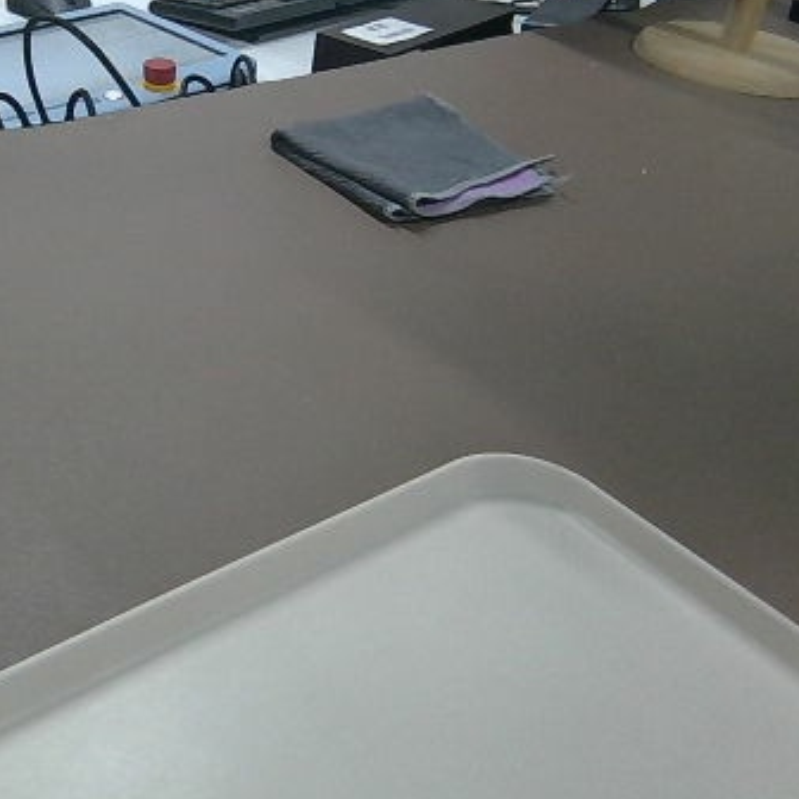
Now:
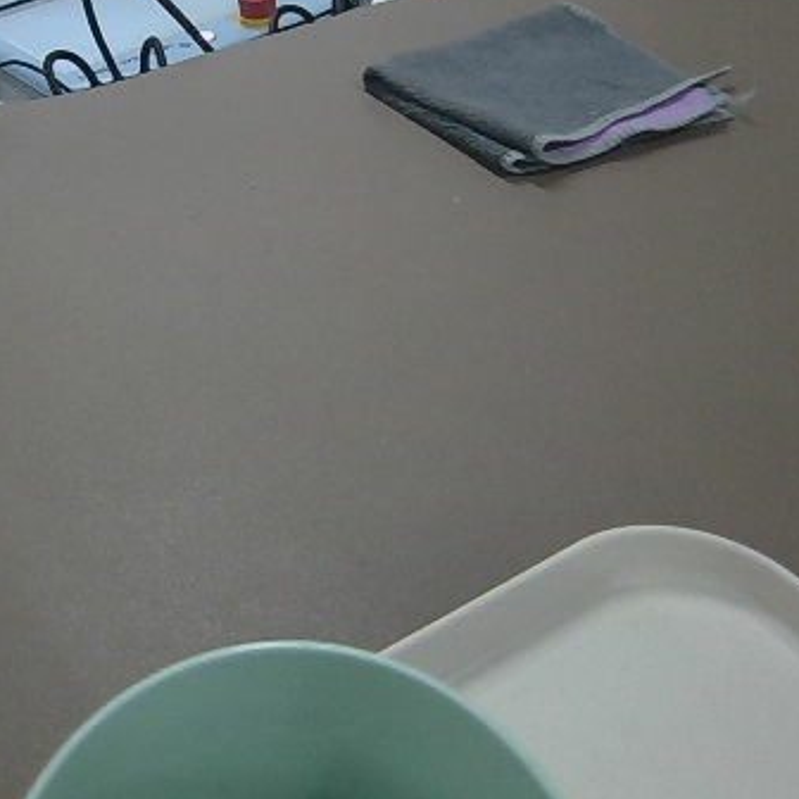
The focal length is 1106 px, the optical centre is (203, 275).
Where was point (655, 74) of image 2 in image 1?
[498, 156]
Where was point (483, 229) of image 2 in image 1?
[372, 259]
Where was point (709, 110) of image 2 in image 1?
[538, 186]
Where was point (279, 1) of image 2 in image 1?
[182, 71]
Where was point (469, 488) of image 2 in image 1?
[373, 432]
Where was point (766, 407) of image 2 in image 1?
[578, 391]
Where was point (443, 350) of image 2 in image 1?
[347, 341]
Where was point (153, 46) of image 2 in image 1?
[82, 96]
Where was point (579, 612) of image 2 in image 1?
[453, 510]
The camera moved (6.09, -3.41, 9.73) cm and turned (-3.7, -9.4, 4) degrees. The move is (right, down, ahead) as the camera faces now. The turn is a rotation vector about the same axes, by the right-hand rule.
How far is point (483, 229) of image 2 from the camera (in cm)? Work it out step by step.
Match in image 1: (372, 259)
Lens distortion: small
Without the rotation = (372, 259) rotated by (3.7, 9.4, -4) degrees = (561, 166)
Parallax in x = 561 - 483 = 78 px
Pixels from centre = 561 - 203 = 358 px
Depth = (focal length * move right - pixels from centre * move ahead) / parallax = (1106 * 6.09 - 358 * 9.73) / 78 = (6735.54 - 3483.34) / 78 = 3252.2 / 78 = 41.7 cm
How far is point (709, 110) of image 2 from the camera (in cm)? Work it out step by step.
Match in image 1: (538, 186)
Lens distortion: small
Without the rotation = (538, 186) rotated by (3.7, 9.4, -4) degrees = (742, 73)
Parallax in y = 73 - 110 = -37 px
Pixels from centre = 73 - 275 = -202 px
Depth = (focal length * move down - pixels from centre * move ahead) / parallax = (1106 * (-3.41) - (-202) * 9.73) / (-37) = (-3771.46 - (-1965.46)) / (-37) = -1806 / (-37) = 48.8 cm
